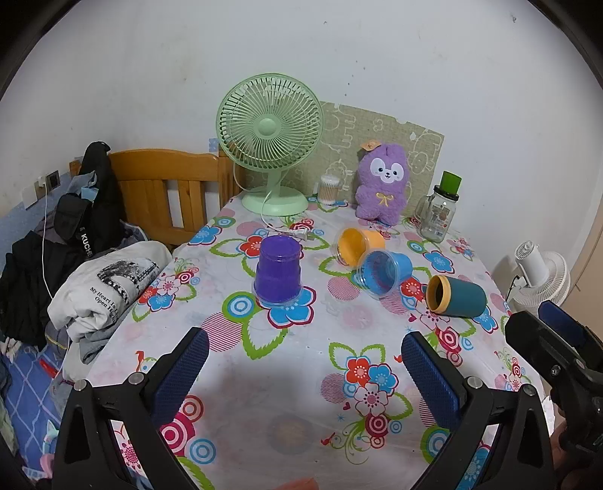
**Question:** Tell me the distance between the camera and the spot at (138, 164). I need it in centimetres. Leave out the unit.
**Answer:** 62.7

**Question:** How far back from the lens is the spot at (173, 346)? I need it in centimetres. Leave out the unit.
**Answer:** 24.4

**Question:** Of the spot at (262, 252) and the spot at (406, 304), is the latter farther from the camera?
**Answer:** Yes

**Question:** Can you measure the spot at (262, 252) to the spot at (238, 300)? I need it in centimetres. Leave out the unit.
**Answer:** 8.6

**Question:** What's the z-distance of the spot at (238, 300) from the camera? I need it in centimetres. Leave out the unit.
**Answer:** 32.5

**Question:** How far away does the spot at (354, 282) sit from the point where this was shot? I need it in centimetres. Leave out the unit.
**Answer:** 38.9

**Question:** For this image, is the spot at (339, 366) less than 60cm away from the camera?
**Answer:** Yes

